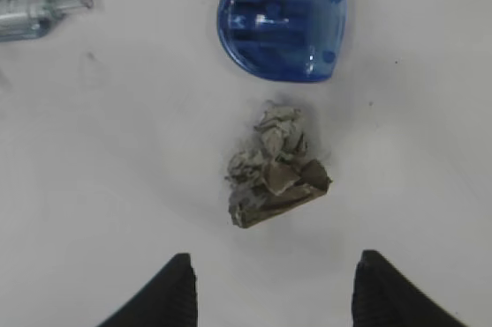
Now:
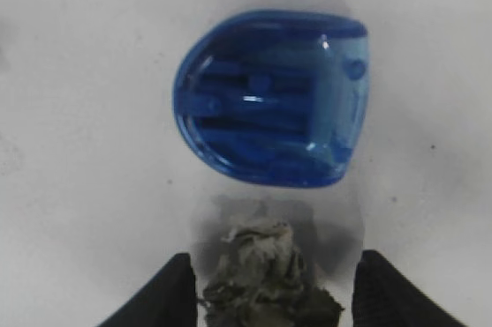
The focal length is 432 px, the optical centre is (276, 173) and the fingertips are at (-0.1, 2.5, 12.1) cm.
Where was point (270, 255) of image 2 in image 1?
[286, 132]
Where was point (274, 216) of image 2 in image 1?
[289, 105]
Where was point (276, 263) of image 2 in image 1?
[289, 139]
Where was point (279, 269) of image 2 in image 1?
[291, 143]
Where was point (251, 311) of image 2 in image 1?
[270, 168]
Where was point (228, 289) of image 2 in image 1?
[249, 166]
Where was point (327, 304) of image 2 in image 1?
[322, 169]
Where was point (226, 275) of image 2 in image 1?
[249, 155]
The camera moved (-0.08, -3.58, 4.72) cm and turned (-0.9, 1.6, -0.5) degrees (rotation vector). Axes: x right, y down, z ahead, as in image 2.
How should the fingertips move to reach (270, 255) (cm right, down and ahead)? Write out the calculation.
In image 1: (286, 132)
Lens distortion: small
Corrected for the turn = (286, 132) rotated by (0.9, -1.6, 0.5) degrees = (274, 125)
Parallax in y = 125 − 255 = -130 px
Pixels from centre = 125 − 173 = -48 px
Depth = (focal length × move down − pixels from centre × move ahead) ÷ parallax = (432 × (-3.58) − (-48) × 4.72) ÷ (-130) = (-1546.56 − (-226.56)) ÷ (-130) = -1320 ÷ (-130) = 10.2 cm
Right of the camera = (x − centre x) × depth ÷ focal length = (270 − 276) × 10.2 ÷ 432 = -0.1 cm
Down from the camera = (y − centre y) × depth ÷ focal length = (255 − 173) × 10.2 ÷ 432 = 1.9 cm
Offset = (right, down, depth) − fingertips = (-0.1, 1.9, 10.2) − (-0.1, 2.5, 12.1) = (0.0, -0.6, -1.9) cm
Is that point where the fingertips would close? maybe
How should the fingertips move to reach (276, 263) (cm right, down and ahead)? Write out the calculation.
In image 1: (289, 139)
Lens distortion: small
Corrected for the turn = (289, 139) rotated by (0.9, -1.6, 0.5) degrees = (277, 132)
Parallax in y = 132 − 263 = -131 px
Pixels from centre = 132 − 173 = -41 px
Depth = (focal length × move down − pixels from centre × move ahead) ÷ parallax = (432 × (-3.58) − (-41) × 4.72) ÷ (-131) = (-1546.56 − (-193.52)) ÷ (-131) = -1353.04 ÷ (-131) = 10.3 cm
Right of the camera = (x − centre x) × depth ÷ focal length = (276 − 276) × 10.3 ÷ 432 = 0.0 cm
Down from the camera = (y − centre y) × depth ÷ focal length = (263 − 173) × 10.3 ÷ 432 = 2.1 cm
Offset = (right, down, depth) − fingertips = (0.0, 2.1, 10.3) − (-0.1, 2.5, 12.1) = (0.1, -0.4, -1.8) cm
Is that point where the fingertips would close? maybe
